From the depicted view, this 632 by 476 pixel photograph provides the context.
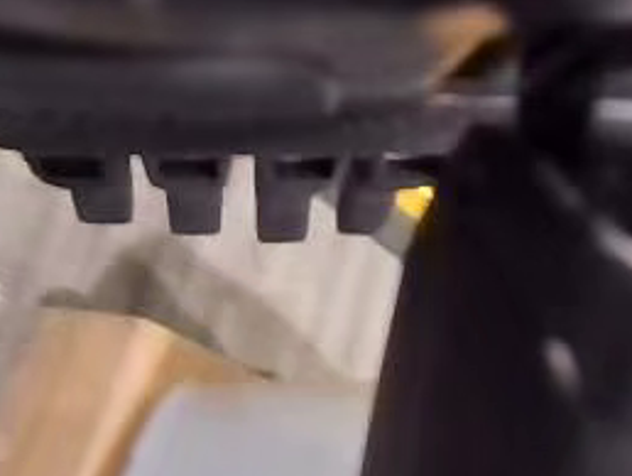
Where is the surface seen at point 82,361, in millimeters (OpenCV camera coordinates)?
(-191, 101, 578)

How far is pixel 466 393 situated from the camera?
0.196ft

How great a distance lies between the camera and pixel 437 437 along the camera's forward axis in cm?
6.2

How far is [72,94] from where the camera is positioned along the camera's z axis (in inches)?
2.37

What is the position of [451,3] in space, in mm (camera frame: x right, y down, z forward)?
(9, -16, 52)

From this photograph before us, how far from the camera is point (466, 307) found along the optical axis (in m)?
0.06

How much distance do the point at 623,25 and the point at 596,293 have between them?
0.064ft

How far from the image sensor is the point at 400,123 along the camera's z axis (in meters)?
0.07

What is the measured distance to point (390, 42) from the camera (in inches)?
2.20

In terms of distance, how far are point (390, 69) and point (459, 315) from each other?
0.02m

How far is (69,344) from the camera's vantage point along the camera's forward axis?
591 mm

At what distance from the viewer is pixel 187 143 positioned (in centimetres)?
7.8

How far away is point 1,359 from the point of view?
658mm

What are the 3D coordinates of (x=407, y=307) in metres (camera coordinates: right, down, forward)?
(0.008, 0.007, 0.069)

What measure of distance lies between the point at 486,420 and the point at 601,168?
0.82 inches
